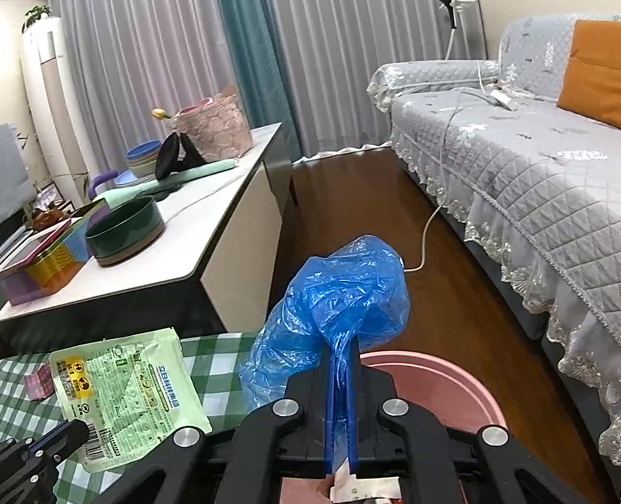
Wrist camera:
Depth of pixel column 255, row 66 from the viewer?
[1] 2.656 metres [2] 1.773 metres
2
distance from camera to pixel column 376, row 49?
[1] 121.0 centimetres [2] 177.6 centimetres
2
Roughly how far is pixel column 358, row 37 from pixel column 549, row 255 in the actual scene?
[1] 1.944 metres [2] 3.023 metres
1
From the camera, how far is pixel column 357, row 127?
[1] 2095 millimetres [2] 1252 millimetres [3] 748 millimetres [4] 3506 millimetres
1
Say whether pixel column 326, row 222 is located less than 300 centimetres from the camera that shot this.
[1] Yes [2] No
1
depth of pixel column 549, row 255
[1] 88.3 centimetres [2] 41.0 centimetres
2
